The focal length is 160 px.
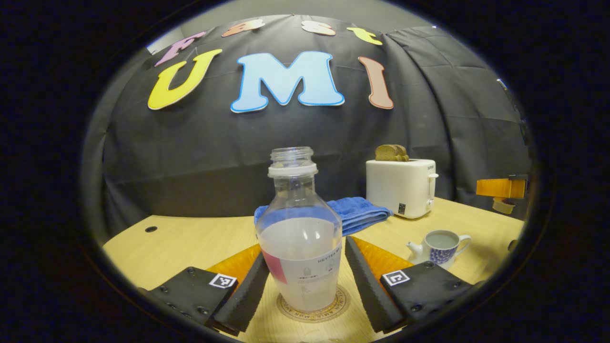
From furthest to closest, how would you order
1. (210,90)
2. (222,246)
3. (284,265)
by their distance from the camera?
(210,90) > (222,246) > (284,265)

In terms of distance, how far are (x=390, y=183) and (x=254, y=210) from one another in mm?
425

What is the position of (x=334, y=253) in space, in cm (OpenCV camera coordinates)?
(2.2, 6.6, 9.7)

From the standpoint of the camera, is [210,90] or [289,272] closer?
[289,272]

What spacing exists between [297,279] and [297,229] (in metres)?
0.05

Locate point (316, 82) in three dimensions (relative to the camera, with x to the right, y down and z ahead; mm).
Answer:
(38, -364, 436)

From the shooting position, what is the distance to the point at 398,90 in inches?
18.95

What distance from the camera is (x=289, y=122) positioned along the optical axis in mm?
440

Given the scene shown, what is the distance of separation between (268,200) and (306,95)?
40.6 centimetres

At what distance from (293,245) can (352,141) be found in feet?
1.51

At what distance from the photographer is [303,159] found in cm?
10.1

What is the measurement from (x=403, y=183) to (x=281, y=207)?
367mm

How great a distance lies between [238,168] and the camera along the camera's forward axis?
430 mm

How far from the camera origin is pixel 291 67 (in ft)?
1.37

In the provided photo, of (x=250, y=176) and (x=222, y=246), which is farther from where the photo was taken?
(x=250, y=176)

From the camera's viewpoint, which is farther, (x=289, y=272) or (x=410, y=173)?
(x=410, y=173)

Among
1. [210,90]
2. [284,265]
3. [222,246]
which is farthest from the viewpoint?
[210,90]

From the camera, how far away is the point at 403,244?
245 millimetres

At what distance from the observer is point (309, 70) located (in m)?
0.43

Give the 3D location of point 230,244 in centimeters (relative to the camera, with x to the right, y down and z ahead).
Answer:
(-18.9, 20.0, 31.5)

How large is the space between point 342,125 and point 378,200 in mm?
301

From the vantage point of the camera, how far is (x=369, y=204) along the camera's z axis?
1.448 feet

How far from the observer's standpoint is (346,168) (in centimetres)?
48.4
